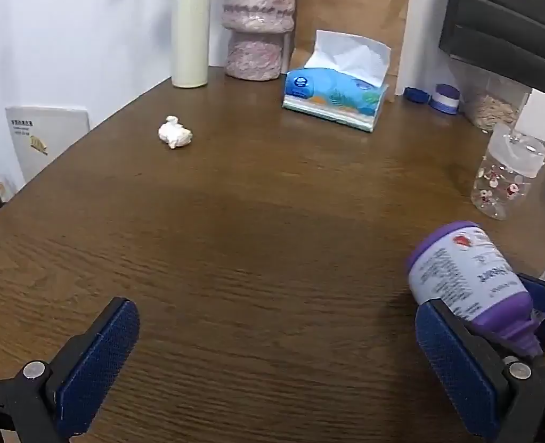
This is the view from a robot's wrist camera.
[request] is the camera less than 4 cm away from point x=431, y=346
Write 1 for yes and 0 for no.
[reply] 0
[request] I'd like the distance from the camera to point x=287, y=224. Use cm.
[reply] Close to 25.8 cm.
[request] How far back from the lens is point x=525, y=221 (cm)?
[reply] About 29.9 cm from the camera.
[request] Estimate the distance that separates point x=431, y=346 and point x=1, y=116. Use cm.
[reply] Looks like 128.8 cm.
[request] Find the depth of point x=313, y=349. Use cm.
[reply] Approximately 17.7 cm.
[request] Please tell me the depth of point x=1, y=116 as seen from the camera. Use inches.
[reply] Close to 31.8 in.
